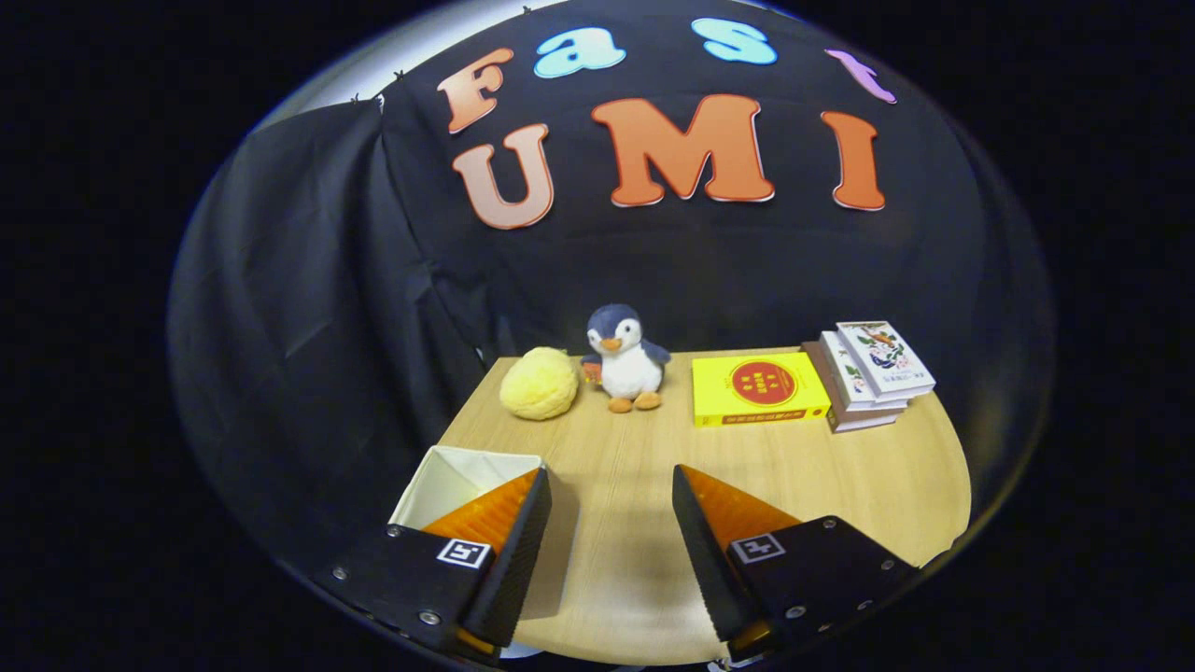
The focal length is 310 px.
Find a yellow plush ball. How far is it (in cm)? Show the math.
Location: (539, 384)
Endpoints: (500, 384), (579, 384)
Size in the image = 579 − 500 = 79 px
Physical size ≈ 15.5 cm
Depth = focal length × physical size ÷ size in the image = 310 × 15.5 ÷ 79 = 60.8 cm
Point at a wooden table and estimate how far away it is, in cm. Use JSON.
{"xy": [645, 524], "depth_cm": 37.0}
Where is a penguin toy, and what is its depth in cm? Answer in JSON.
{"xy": [624, 359], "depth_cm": 56.2}
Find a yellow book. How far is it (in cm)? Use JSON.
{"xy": [757, 388], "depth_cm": 51.6}
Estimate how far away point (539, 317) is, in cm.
93.8
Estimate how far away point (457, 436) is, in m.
0.616
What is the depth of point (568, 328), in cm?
91.8
